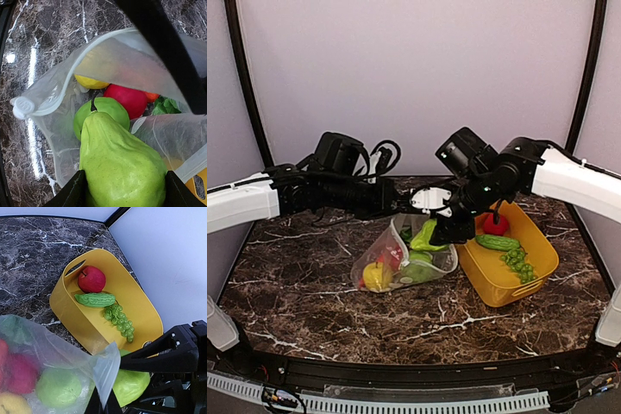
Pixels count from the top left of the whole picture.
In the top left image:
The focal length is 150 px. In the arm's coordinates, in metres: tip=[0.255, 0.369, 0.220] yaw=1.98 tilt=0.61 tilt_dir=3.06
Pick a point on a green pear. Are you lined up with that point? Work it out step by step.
Green pear: pixel (120, 159)
Spot straight below the gripper: (125, 178)
Offset right in the picture ≈ -0.006 m
Offset up in the picture ≈ 0.018 m
Picture right, in the arm's axes = (cos(yaw), sin(yaw)) = (cos(1.98), sin(1.98)) = (-0.398, 0.917)
Picture up, in the arm's axes = (-sin(yaw), cos(yaw)) = (-0.917, -0.398)
Move = offset right × picture right + offset up × picture up = -0.006 × (-0.398, 0.917) + 0.018 × (-0.917, -0.398) = (-0.014, -0.013) m
New position = tip + move = (0.255, 0.369) + (-0.014, -0.013) = (0.241, 0.356) m
Distance to move = √((-0.014)² + (-0.013)²) = 0.019 m
Lined up (within 0.02 m)? 0.019 < 0.02, so yes
